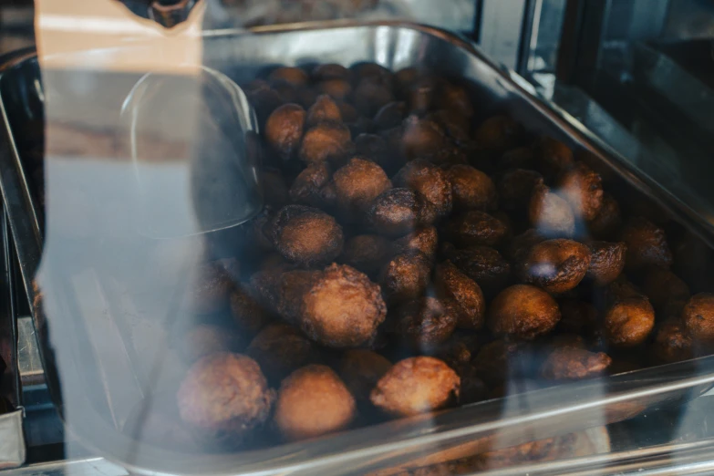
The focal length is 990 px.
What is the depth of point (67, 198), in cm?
72.8
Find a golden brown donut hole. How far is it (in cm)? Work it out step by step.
Location: (416, 387)
Edges: (369, 398), (459, 378)
Apparent size = √((459 − 369)² + (398 − 378)²) = 92 px
Physical size ≈ 5.0 cm
Distance = focal length × physical size / apparent size = 990 × 5.0 / 92 = 53.8 cm
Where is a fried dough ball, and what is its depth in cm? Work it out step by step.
Location: (224, 397)
Edges: (176, 398), (274, 396)
Apparent size = √((274 − 176)² + (398 − 396)²) = 98 px
Physical size ≈ 5.3 cm
Distance = focal length × physical size / apparent size = 990 × 5.3 / 98 = 53.5 cm
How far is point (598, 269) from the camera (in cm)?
63.5
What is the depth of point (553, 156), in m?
0.74
